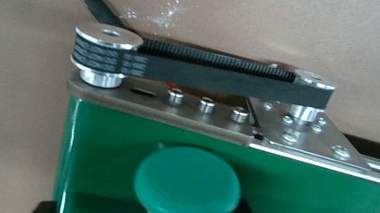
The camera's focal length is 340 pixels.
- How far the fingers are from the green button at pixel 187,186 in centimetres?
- 4.7 cm
